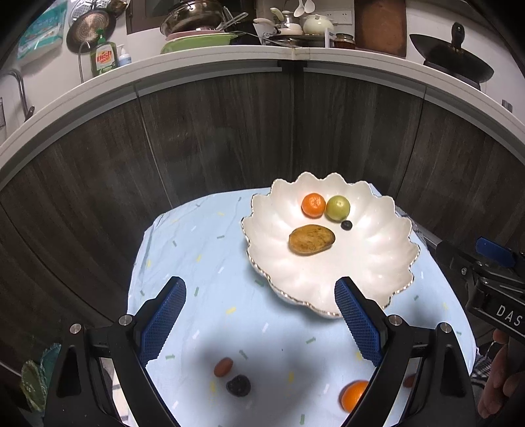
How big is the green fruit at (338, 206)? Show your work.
True size ≈ 5.1 cm
Edges: (333, 221), (342, 195)
Size in pixels = √((342 - 333)² + (221 - 195)²) = 28 px
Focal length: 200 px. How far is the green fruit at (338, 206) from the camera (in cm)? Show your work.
Depth = focal length · true size / size in pixels = 200 · 5.1 / 28 = 36.4 cm
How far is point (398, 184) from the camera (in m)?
0.426
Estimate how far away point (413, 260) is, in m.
0.233
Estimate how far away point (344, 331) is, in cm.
23.4
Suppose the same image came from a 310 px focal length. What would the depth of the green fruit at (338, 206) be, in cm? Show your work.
Depth = focal length · true size / size in pixels = 310 · 5.1 / 28 = 56.5 cm
